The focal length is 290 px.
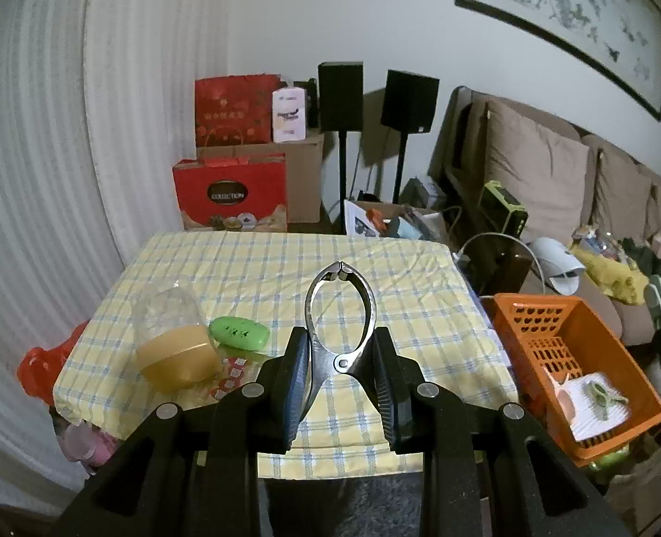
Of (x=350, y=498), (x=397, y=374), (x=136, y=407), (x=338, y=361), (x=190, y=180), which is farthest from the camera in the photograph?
(x=190, y=180)

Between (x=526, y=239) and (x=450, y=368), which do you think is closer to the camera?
(x=450, y=368)

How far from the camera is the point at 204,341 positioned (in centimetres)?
26.3

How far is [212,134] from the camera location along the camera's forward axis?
0.709 metres

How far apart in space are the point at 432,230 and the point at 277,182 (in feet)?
1.553

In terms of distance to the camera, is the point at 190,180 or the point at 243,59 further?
the point at 243,59

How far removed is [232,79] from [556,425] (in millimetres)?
975

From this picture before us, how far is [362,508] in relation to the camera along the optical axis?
199mm

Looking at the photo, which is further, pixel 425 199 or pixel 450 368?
pixel 425 199

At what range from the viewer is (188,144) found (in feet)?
2.273

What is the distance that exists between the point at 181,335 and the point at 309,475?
18.3cm

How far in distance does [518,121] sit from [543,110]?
0.376 meters

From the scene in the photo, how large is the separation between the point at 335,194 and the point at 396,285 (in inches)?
34.59

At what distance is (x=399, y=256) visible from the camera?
1.589ft

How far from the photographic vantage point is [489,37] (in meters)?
0.759

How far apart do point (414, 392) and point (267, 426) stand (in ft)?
0.141

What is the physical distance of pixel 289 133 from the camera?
766 mm

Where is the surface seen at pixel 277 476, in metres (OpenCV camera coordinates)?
(-0.049, 0.189, 0.208)

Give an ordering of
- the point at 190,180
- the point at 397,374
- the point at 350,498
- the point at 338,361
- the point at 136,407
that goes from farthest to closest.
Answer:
the point at 190,180
the point at 136,407
the point at 350,498
the point at 338,361
the point at 397,374

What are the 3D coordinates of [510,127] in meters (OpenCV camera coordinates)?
(0.642, -0.501, 0.786)

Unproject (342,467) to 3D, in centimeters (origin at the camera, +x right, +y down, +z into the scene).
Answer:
(1.0, 18.2, 21.7)

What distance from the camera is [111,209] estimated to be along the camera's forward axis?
40.6 cm

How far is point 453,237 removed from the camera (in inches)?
32.85
